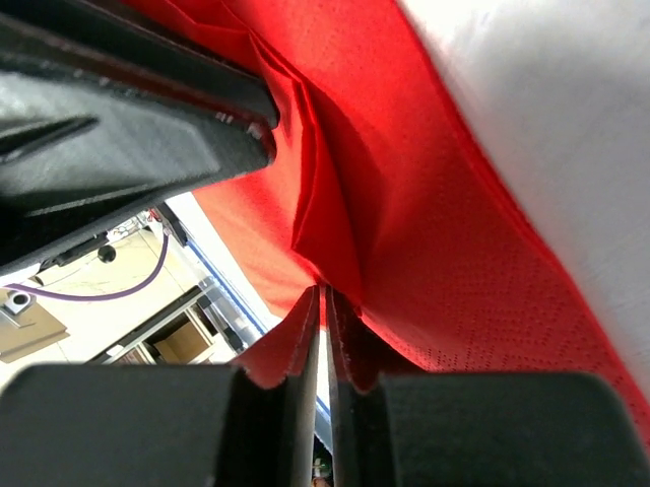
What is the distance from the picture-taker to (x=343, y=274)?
12.1cm

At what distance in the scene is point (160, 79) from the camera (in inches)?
3.11

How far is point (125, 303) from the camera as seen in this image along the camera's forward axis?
2.68 meters

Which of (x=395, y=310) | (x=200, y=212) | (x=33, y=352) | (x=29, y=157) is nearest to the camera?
(x=29, y=157)

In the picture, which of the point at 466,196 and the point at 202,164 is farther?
the point at 202,164

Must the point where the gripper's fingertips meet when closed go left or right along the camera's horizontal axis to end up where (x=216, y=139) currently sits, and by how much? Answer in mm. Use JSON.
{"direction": "left", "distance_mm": 23}

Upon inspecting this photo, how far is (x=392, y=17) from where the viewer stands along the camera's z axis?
60 mm

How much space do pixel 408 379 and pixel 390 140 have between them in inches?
2.10

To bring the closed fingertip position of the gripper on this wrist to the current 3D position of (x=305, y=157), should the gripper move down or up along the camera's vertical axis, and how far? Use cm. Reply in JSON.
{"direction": "up", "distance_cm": 4.0}

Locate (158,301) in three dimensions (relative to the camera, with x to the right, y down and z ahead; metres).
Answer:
(-1.160, 0.368, 2.737)

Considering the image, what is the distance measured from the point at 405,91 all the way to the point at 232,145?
4.1 centimetres

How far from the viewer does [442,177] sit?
71 millimetres

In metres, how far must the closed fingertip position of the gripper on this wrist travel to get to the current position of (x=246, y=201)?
0.05

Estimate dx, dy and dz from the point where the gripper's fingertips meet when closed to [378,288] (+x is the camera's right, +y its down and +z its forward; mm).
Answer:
(17, -5, -29)

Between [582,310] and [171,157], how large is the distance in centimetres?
8.7

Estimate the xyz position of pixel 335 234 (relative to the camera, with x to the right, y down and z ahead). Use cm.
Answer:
(0.3, -0.4, 11.2)

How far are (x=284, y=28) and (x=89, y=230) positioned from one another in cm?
6.6

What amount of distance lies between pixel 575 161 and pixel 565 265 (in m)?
0.02

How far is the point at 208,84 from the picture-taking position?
0.09m

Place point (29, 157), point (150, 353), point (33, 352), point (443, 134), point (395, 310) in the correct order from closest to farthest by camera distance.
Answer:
point (443, 134), point (29, 157), point (395, 310), point (33, 352), point (150, 353)

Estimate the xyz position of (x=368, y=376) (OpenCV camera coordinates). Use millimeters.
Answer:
(7, 22, 69)

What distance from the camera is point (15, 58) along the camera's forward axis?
0.07m

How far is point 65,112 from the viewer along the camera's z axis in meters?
0.08

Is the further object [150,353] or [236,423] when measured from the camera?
[150,353]

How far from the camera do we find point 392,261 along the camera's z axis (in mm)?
104

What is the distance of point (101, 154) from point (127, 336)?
2901 millimetres

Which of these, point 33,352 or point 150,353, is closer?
point 33,352
